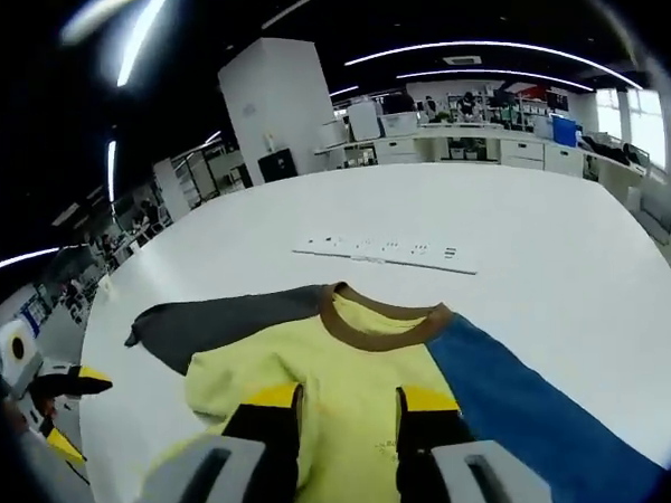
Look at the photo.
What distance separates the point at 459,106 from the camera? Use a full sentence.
The distance between the lens and the point at 459,106 is 164.7 inches.
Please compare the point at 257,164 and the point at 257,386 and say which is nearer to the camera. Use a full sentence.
In the depth comparison of the point at 257,164 and the point at 257,386, the closer one is the point at 257,386.
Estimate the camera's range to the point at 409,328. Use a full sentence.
From the lens, the point at 409,328 is about 8.0 inches away.
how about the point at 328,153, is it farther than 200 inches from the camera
no
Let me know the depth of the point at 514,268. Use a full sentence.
The distance from the camera to the point at 514,268 comes out to 8.9 inches.
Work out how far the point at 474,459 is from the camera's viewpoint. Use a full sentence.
The camera depth at the point at 474,459 is 1.5 inches.
